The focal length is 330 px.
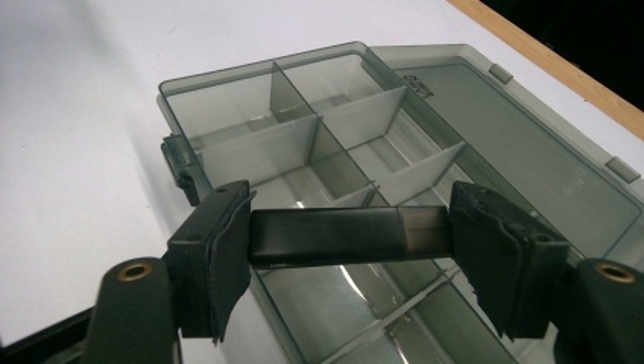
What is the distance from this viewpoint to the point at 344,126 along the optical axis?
0.19 meters

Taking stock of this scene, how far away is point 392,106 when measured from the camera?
0.20 meters

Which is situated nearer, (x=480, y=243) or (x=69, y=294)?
(x=480, y=243)

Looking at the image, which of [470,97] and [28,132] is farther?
[470,97]

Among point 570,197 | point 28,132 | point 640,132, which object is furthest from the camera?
point 640,132

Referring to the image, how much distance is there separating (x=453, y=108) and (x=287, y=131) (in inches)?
6.03

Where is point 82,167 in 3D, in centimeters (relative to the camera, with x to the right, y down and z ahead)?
(-12.7, -0.8, 17.5)

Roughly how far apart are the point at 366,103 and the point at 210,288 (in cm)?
14.6

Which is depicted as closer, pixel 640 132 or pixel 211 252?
pixel 211 252

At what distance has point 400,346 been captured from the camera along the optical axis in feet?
0.49

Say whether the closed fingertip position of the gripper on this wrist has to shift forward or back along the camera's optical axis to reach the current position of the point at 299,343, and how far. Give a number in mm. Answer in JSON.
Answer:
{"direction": "forward", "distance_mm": 31}

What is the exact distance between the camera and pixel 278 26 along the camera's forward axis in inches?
11.30

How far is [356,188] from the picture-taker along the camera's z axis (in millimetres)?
162

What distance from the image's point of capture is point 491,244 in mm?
72

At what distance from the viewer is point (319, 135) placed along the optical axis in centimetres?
17.3

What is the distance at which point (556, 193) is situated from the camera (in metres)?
0.23

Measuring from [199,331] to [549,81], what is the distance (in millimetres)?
370

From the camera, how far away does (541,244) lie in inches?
2.41

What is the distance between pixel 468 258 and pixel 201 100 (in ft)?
0.50

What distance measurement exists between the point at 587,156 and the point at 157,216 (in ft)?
0.98

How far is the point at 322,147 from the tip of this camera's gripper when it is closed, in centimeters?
6.7

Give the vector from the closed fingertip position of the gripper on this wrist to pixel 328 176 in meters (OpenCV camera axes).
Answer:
(-0.005, -0.009, 0.070)

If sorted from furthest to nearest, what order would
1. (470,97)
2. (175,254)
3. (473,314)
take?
(470,97) → (473,314) → (175,254)

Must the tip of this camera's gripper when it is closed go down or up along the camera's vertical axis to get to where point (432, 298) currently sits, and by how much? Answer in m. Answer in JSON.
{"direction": "down", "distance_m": 0.043}

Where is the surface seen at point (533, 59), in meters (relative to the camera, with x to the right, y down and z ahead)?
(0.238, -0.137, 0.367)

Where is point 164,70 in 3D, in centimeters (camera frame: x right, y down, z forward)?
(-10.9, -7.8, 23.0)
